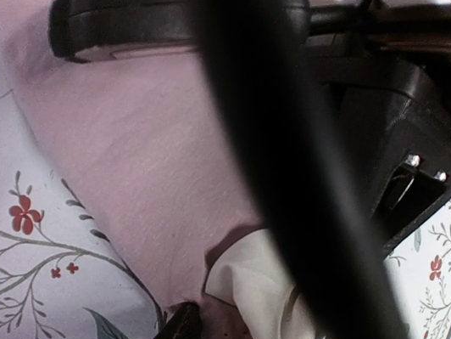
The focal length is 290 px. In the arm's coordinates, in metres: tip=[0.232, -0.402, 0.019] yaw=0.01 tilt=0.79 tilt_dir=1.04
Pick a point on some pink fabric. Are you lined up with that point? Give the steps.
Pink fabric: pixel (130, 129)
Spot straight below the gripper: (263, 316)
Gap right in the picture: about -0.048 m
Gap up in the picture: about 0.066 m
Picture right, in the arm's axes = (cos(yaw), sin(yaw)) = (cos(0.01), sin(0.01)) = (1.000, 0.010)
Picture up, in the arm's axes = (-sin(yaw), cos(yaw)) = (-0.010, 1.000)
Move = gap right * picture right + gap up * picture up = -0.048 * (1.000, 0.010) + 0.066 * (-0.010, 1.000) = (-0.049, 0.066) m
Goal = tip + move = (0.232, -0.402) + (-0.049, 0.066) = (0.183, -0.336) m
Distance to move = sqrt((-0.049)^2 + 0.066^2) = 0.082 m
Lined up (within 0.02 m)? 0.082 >= 0.02, so no
